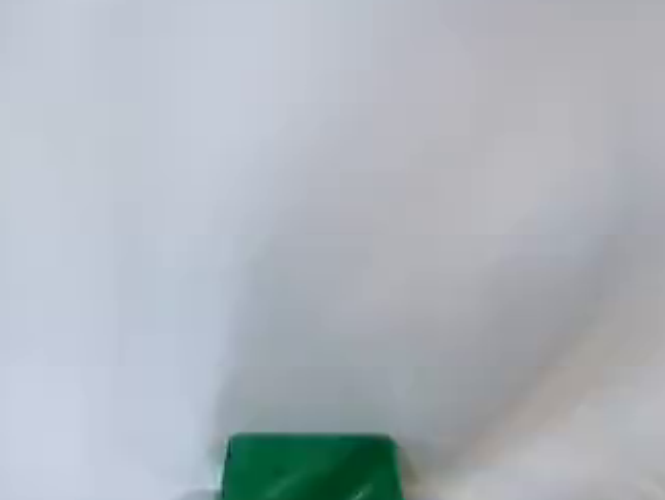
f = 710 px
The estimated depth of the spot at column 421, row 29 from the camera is 8 cm.
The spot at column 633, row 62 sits 8 cm from the camera.
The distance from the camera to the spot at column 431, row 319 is 10 cm.
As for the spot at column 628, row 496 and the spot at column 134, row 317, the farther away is the spot at column 628, row 496.
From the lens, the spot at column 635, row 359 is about 10 cm away.
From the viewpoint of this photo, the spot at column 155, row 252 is 9 cm away.
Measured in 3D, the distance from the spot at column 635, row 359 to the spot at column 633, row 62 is 4 cm.
